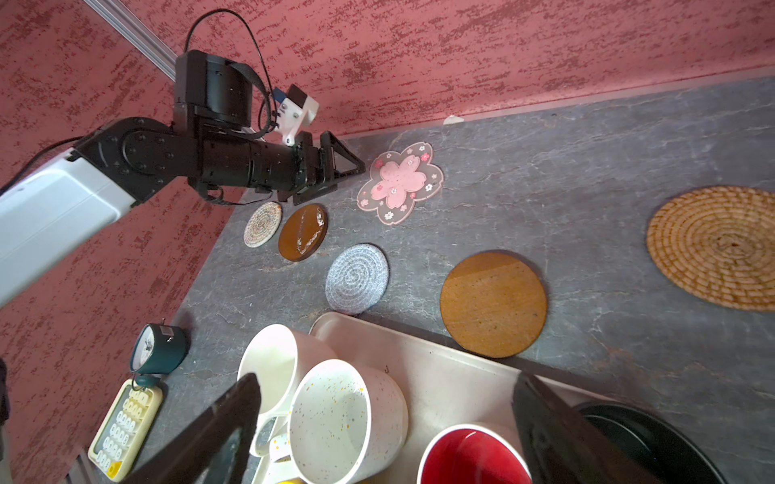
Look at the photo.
If the image is covered over from the bottom upward, is the brown disc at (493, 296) hidden before the red-inside cup?
A: no
B: yes
Answer:
A
If this image were a map with north pointing down, which of the red-inside cup or the brown disc would lie further north?
A: the brown disc
B: the red-inside cup
Answer:
B
